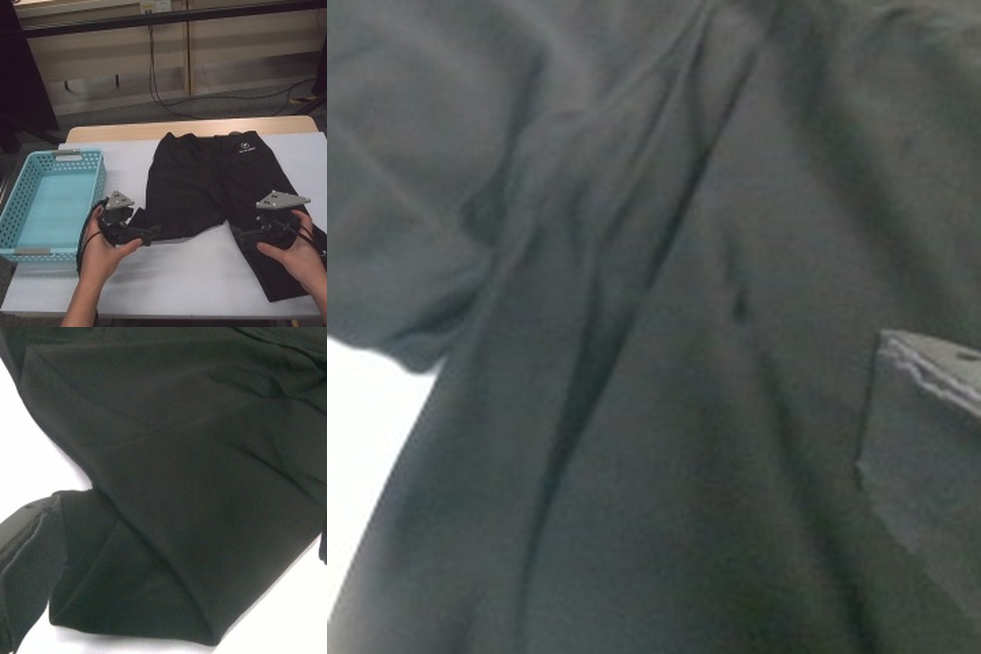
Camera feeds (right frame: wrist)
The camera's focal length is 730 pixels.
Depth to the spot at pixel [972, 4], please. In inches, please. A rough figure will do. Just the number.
10

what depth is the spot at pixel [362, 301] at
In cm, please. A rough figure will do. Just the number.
17

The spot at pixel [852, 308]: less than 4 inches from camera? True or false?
False

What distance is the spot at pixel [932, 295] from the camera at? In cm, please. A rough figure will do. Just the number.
19

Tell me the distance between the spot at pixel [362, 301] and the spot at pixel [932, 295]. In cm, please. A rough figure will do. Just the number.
14

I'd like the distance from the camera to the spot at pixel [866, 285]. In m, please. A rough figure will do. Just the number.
0.19

